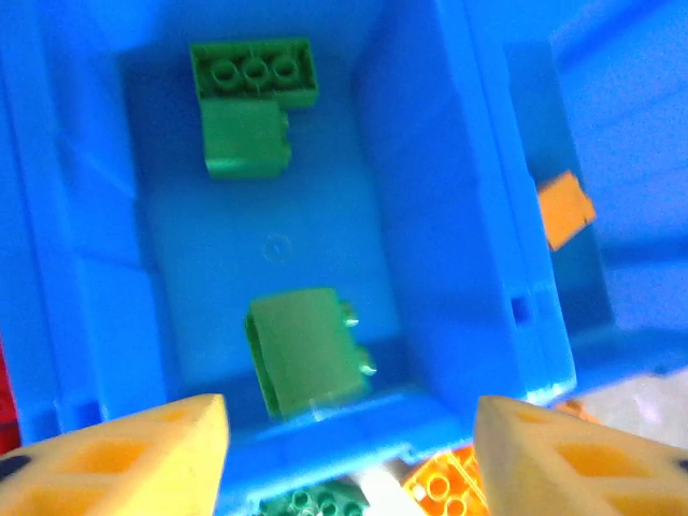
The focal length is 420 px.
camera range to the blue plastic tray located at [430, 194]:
18.9 cm
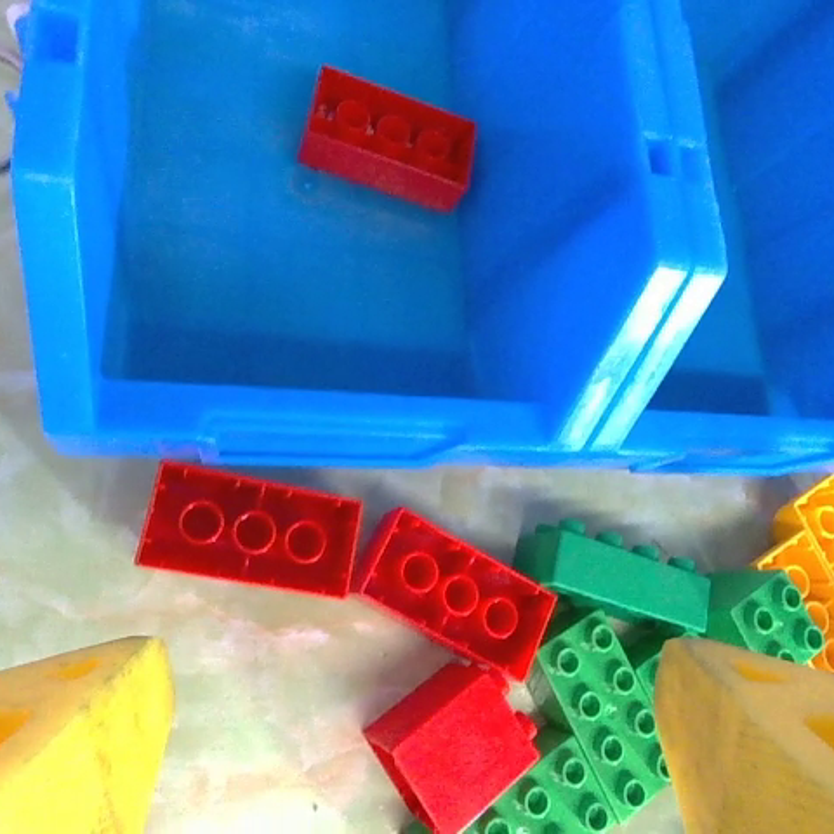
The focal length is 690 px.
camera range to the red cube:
20.2 cm
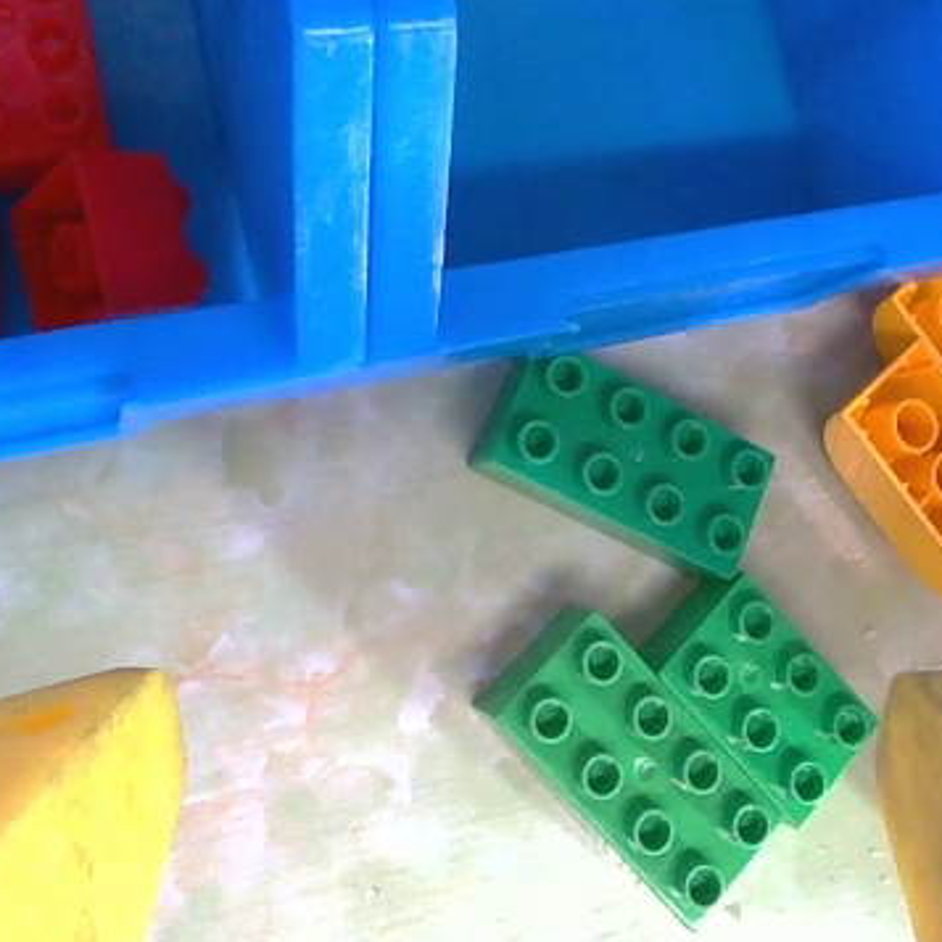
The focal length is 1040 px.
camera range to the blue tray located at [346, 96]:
14.1 cm
